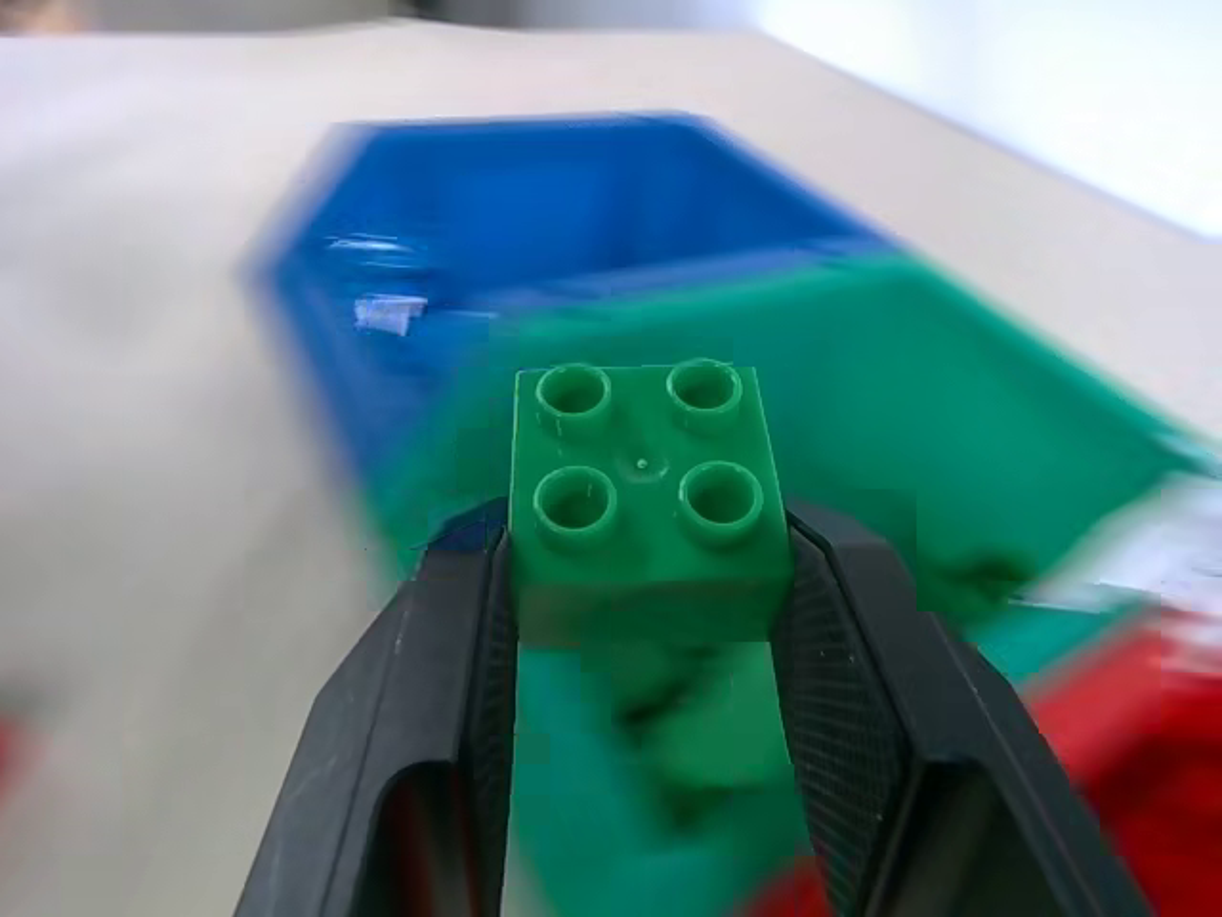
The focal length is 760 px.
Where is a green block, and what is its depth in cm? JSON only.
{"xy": [646, 514], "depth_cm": 8.7}
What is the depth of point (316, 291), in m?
0.239
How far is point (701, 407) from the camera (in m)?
0.098
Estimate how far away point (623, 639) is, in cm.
9.0
